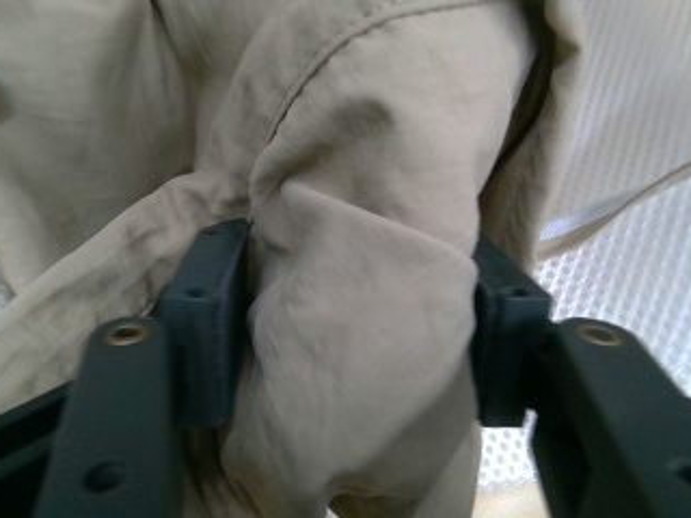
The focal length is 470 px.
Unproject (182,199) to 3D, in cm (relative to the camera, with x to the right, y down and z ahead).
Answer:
(-3.8, -1.4, 10.5)

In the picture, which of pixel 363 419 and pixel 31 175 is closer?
pixel 363 419

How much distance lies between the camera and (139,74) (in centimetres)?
11.4

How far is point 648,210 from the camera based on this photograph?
195 mm

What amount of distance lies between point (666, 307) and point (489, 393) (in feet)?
0.49

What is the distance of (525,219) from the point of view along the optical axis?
11.8 cm

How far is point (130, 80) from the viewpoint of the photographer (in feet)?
0.37

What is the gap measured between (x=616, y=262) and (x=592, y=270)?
12 mm

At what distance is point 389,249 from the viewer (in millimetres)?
72

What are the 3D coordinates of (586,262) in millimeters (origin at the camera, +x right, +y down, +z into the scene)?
(91, 1, 185)

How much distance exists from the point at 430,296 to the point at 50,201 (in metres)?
0.11

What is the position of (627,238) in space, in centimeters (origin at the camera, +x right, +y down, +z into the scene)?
(10.9, -0.8, 19.1)

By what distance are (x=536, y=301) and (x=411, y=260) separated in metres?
0.02

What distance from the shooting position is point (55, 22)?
0.10m

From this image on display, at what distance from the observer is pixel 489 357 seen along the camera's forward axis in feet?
0.26

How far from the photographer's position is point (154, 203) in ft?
0.35

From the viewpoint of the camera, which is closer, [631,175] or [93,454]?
[93,454]

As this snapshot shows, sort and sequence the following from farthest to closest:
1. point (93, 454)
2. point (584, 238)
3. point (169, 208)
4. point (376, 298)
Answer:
point (584, 238) → point (169, 208) → point (376, 298) → point (93, 454)

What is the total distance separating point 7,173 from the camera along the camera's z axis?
0.12m

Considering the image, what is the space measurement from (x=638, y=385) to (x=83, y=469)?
0.07 m

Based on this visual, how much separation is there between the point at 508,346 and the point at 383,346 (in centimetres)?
2.2

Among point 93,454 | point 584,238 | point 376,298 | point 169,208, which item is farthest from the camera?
point 584,238

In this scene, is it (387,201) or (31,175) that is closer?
(387,201)
